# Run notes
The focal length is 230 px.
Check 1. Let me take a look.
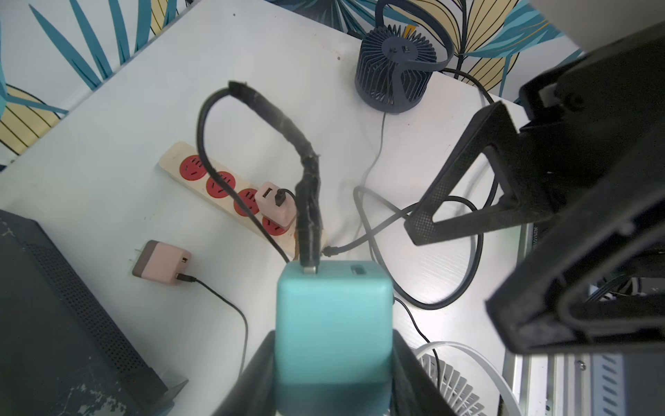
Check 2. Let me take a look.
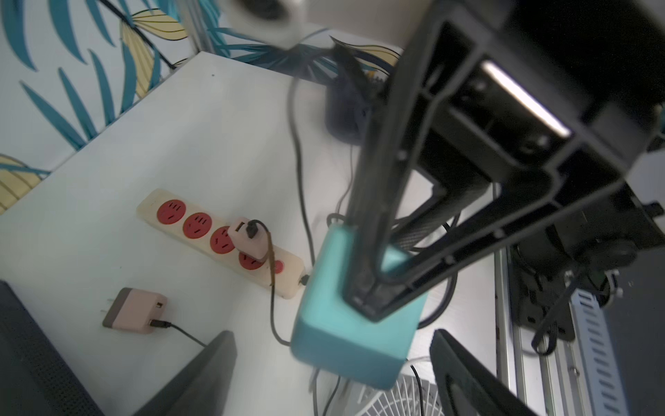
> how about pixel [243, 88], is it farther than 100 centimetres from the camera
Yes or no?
No
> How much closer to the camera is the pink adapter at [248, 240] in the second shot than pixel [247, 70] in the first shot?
16.9 centimetres
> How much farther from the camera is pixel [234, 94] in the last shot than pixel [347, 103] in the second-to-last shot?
9.0 centimetres
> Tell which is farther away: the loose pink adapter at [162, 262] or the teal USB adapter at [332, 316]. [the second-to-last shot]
The loose pink adapter
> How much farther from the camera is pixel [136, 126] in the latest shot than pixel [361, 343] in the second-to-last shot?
36.7 centimetres
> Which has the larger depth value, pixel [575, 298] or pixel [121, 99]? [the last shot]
Pixel [121, 99]
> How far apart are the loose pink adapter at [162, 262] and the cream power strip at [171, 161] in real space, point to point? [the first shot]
12.8 centimetres
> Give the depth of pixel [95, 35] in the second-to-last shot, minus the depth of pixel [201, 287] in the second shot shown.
8.0 centimetres
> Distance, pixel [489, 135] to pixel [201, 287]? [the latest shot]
34.3 centimetres
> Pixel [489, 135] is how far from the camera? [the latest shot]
6.6 centimetres
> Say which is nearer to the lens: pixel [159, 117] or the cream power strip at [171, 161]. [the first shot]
The cream power strip at [171, 161]
